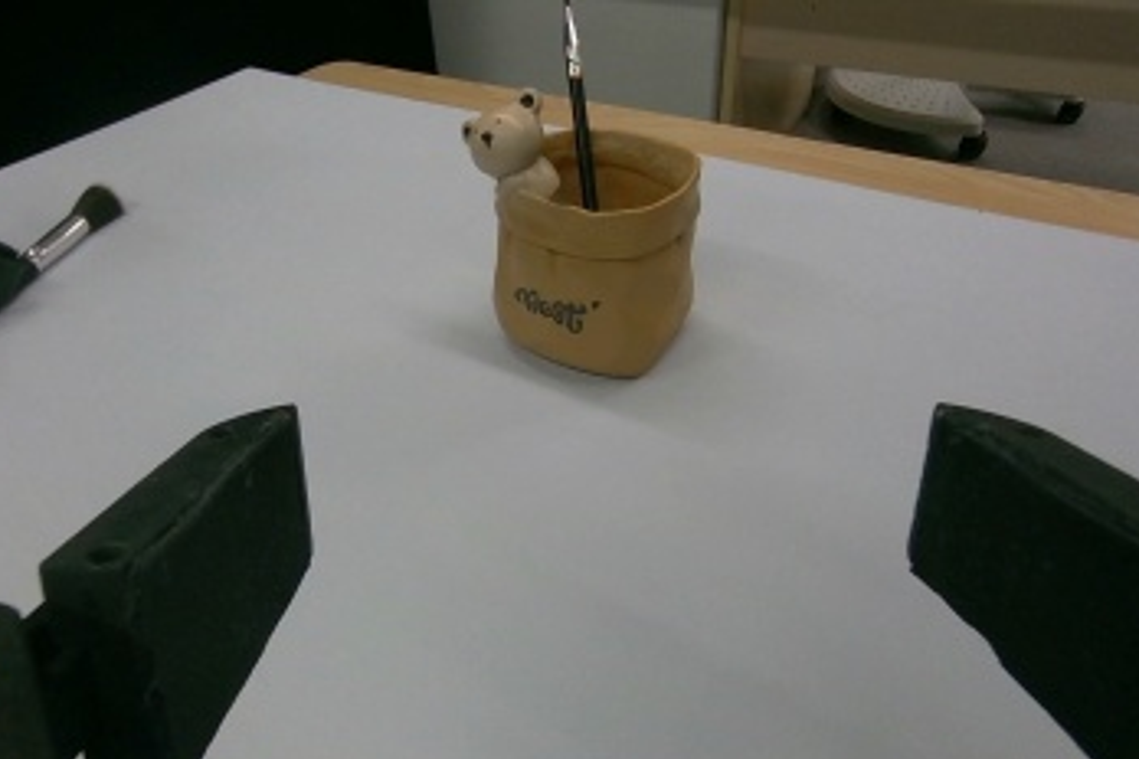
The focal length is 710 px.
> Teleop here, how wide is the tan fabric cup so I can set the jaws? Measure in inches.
2.9
